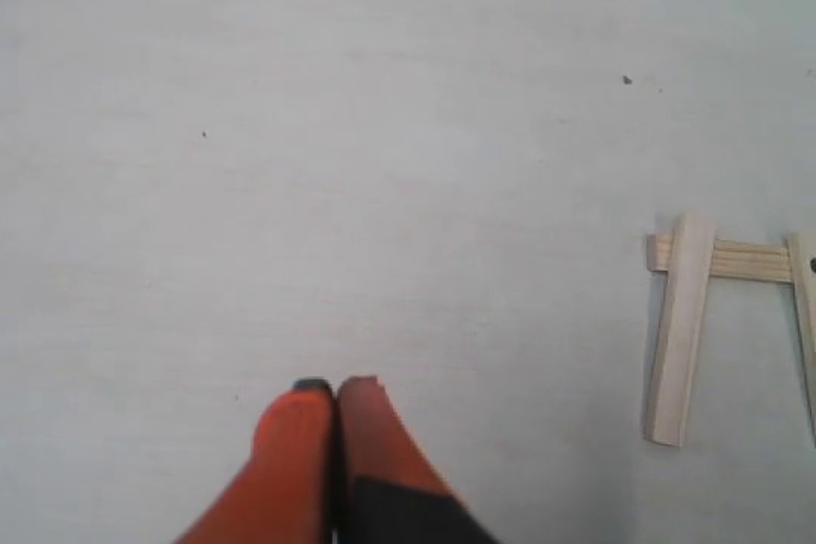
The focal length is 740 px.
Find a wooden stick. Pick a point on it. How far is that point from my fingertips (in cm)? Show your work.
Where the fingertips would meet: at (341, 431), depth ~ 12.0 cm
Wooden stick: at (692, 244), depth ~ 36.8 cm
Ahead = object depth - fingertip depth = 36.8 - 12.0 = 24.8 cm
Right of the fingertips ~ 17.6 cm
Down from the fingertips ~ -2.7 cm
Total distance = sqrt(ahead**2 + right**2 + down**2) = sqrt(24.8**2 + 17.6**2 + (-2.7)**2) = 30.5 cm
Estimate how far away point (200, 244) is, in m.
0.303
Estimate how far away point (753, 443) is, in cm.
37.0
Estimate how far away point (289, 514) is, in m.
0.078
